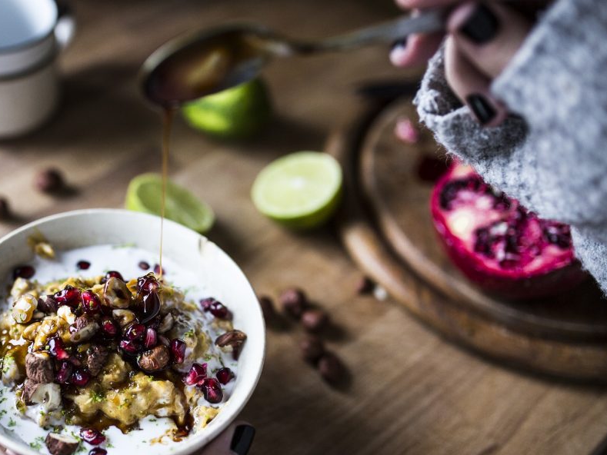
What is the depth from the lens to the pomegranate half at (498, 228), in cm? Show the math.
Edge pixels: (433, 187), (585, 279)
Physical span across the line of sight ≈ 8.4 cm
Span in pixels = √((585 − 433)² + (279 − 187)²) = 178 px
Focal length ≈ 1010 px
Depth = focal length × physical span ÷ span in pixels = 1010 × 8.4 ÷ 178 = 47.7 cm
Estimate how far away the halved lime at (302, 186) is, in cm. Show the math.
Edge pixels: (250, 189), (342, 189)
Physical span across the line of sight ≈ 4.7 cm
Span in pixels = 342 − 250 = 92 px
Depth = focal length × physical span ÷ span in pixels = 1010 × 4.7 ÷ 92 = 51.6 cm
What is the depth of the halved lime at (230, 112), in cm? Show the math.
Edge pixels: (188, 124), (269, 95)
Physical span across the line of sight ≈ 4.7 cm
Span in pixels = √((269 − 188)² + (124 − 95)²) = 86 px
Depth = focal length × physical span ÷ span in pixels = 1010 × 4.7 ÷ 86 = 55.2 cm
